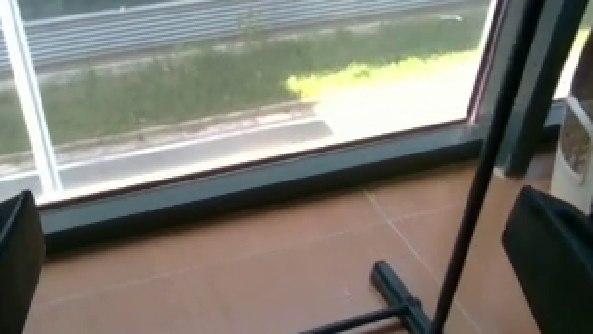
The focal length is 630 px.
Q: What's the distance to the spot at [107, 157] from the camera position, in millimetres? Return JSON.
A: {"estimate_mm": 931}
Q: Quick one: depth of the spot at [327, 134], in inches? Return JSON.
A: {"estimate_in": 40.7}
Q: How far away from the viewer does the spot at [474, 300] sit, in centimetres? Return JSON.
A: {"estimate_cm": 76.6}
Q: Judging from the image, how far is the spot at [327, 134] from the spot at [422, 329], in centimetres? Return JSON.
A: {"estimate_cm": 41.5}
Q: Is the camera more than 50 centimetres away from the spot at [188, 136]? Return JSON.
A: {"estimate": true}
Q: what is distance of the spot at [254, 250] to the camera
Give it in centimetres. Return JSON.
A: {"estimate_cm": 80.5}
